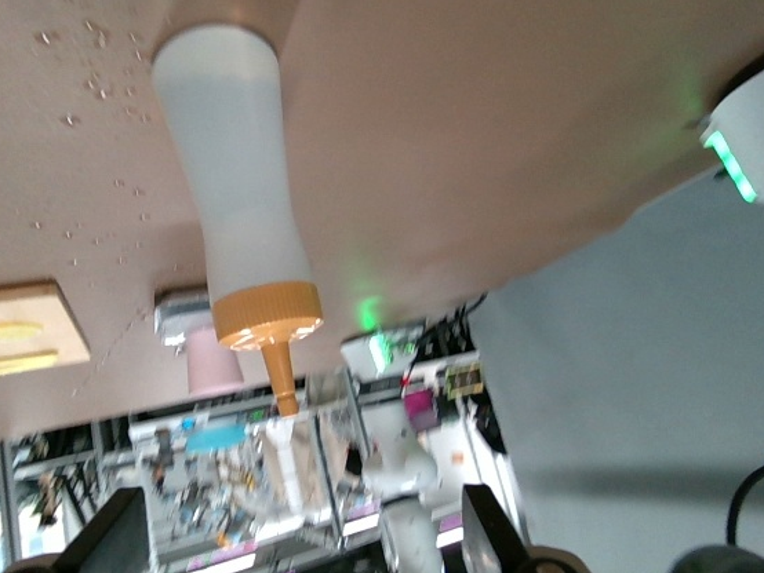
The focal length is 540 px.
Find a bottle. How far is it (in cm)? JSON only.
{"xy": [237, 199], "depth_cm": 26.8}
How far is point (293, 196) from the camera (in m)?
0.490
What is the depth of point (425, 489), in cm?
124.4
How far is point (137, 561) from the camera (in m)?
0.141
